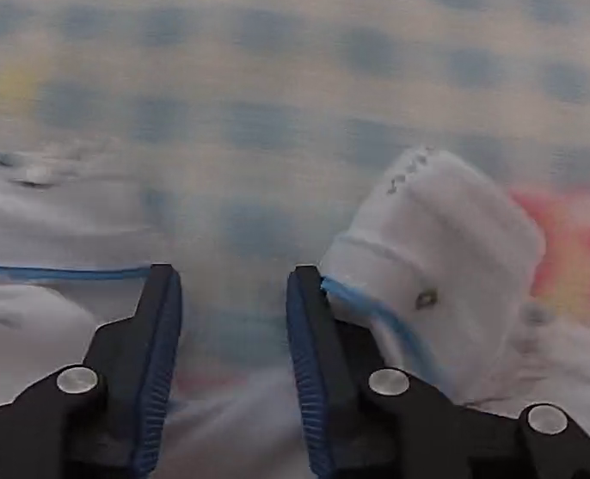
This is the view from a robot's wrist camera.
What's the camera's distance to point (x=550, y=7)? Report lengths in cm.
Maybe 14.9 cm.
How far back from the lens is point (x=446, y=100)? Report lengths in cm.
That's 13.9 cm.
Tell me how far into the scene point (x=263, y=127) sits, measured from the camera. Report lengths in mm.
About 136 mm from the camera.
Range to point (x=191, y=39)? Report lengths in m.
Maybe 0.145 m.
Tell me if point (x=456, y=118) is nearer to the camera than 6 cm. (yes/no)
No.
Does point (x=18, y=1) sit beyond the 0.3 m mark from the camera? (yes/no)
No.
